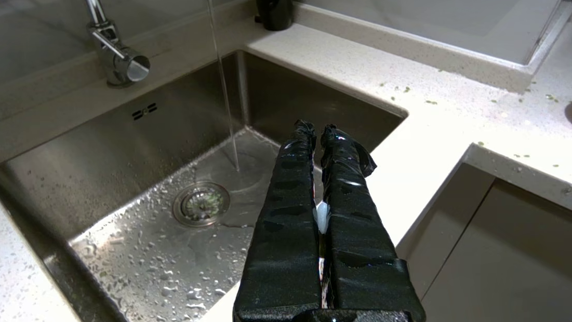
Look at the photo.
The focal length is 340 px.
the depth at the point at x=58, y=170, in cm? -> Looks like 54.7 centimeters.
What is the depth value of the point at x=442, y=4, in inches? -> It's roughly 23.5 inches from the lens.
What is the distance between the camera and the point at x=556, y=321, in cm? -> Looks like 58.0 centimeters.
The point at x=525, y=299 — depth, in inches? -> Roughly 23.6 inches.
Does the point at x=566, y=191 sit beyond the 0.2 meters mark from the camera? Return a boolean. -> true
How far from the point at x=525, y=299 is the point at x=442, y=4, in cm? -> Close to 54.4 centimeters.
